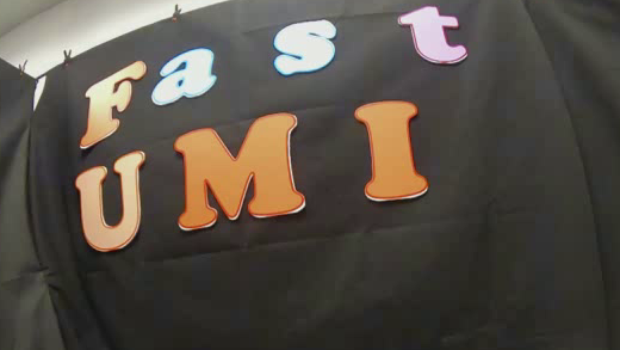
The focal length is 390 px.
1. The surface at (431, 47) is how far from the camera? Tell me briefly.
The distance from the camera to the surface at (431, 47) is 121.0 centimetres.
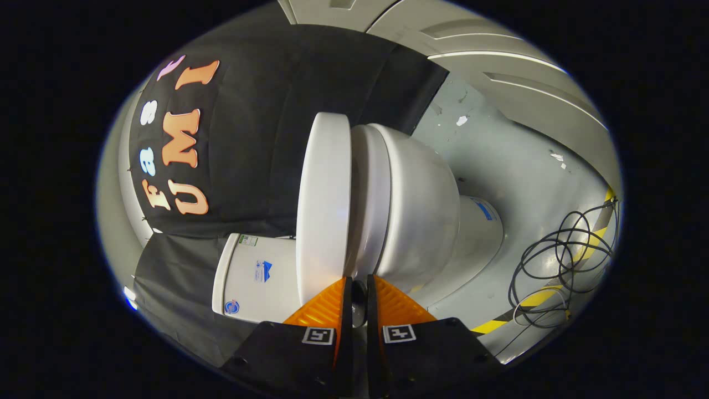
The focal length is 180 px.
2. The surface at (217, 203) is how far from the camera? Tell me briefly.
The distance from the camera to the surface at (217, 203) is 98.9 centimetres.
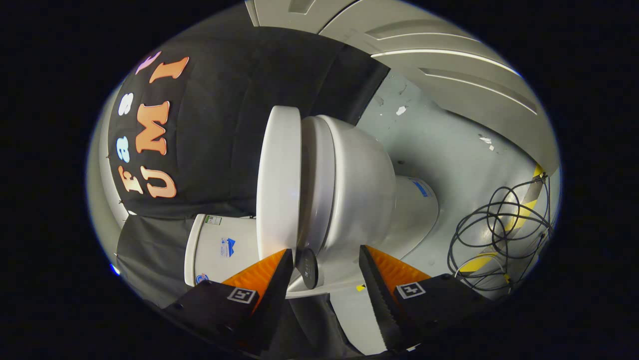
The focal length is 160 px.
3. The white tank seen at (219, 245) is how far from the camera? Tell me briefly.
The distance from the camera to the white tank seen at (219, 245) is 45.2 centimetres.
